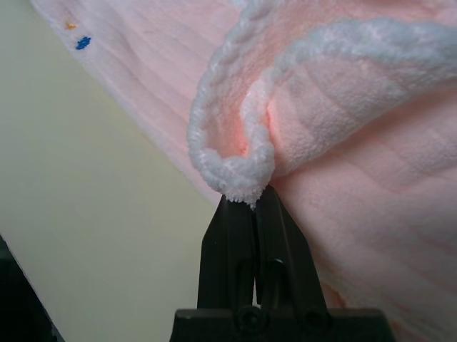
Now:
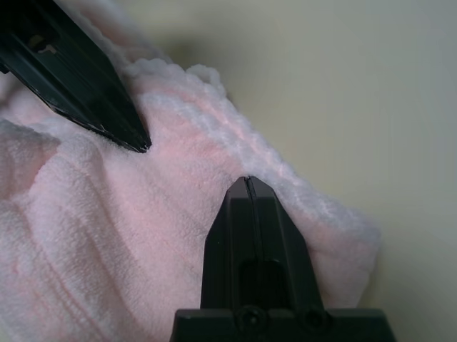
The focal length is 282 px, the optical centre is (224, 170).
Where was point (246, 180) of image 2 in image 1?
moved
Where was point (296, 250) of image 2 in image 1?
on the gripper
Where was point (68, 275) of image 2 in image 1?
hidden
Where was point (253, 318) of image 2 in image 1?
on the gripper
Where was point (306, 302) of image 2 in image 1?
on the gripper
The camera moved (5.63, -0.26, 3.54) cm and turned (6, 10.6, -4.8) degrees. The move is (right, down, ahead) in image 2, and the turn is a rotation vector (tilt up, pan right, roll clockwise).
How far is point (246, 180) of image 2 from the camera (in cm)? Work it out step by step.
Match in image 1: it moved, so can't triangulate
Depth by eye ≈ 12.9 cm
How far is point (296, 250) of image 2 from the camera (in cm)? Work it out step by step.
Match in image 1: it moves with the camera, so can't triangulate
Depth by eye ≈ 8.9 cm
